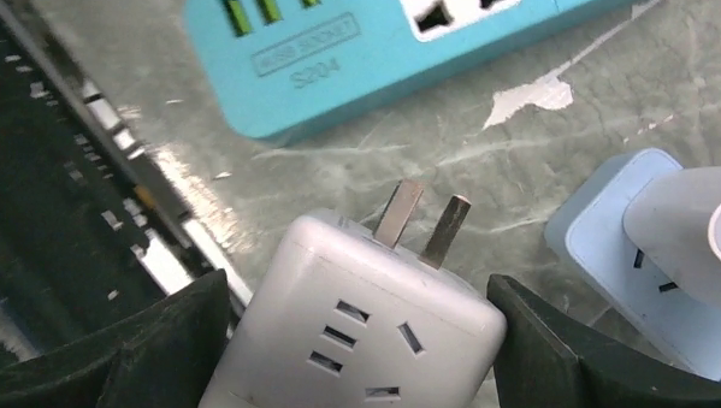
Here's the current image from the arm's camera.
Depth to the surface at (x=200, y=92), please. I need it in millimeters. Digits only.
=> 189
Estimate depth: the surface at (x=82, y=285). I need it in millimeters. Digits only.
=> 191
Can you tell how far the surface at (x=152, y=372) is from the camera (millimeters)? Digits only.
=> 97
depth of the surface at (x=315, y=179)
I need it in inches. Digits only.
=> 7.4
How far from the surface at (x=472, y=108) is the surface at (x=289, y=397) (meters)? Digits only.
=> 0.118
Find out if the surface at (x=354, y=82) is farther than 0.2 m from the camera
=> No
